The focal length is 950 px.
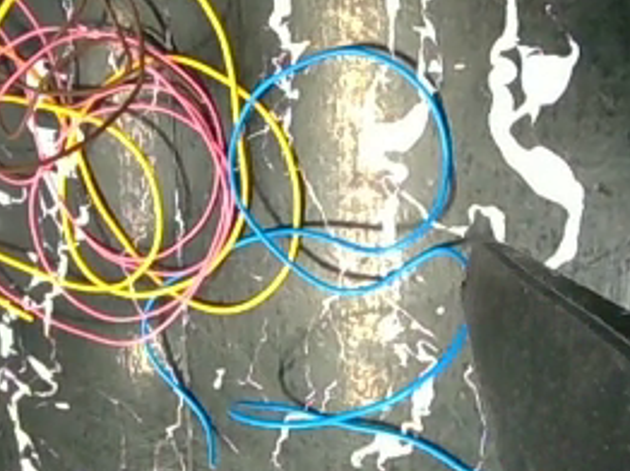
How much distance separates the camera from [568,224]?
27.2cm

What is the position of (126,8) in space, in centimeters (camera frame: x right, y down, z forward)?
(-6.4, -7.7, 30.8)

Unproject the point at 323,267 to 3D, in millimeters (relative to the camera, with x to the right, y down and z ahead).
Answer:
(2, 10, 307)

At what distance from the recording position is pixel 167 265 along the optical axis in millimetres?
332

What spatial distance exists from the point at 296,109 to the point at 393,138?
3.2cm

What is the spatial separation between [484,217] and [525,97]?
3.7cm

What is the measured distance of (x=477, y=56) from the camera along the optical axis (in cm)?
26.7

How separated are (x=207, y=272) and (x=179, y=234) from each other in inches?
0.66

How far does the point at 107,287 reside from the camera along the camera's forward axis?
339 mm

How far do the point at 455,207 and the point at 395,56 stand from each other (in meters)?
0.048

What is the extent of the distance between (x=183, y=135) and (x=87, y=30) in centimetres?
5.1

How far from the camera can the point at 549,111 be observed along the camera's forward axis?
0.264m

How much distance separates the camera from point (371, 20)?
276 millimetres

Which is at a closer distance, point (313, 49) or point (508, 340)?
point (508, 340)

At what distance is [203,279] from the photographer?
0.327m

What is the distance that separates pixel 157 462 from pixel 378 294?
0.120 metres

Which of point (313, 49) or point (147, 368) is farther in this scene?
point (147, 368)

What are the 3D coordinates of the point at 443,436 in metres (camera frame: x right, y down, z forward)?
(0.039, 0.062, 0.307)

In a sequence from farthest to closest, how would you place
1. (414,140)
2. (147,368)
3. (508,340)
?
(147,368) > (414,140) > (508,340)

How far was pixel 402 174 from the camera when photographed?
286 millimetres

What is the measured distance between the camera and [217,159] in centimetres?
30.8

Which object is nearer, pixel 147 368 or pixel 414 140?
pixel 414 140

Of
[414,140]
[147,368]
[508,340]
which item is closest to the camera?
[508,340]
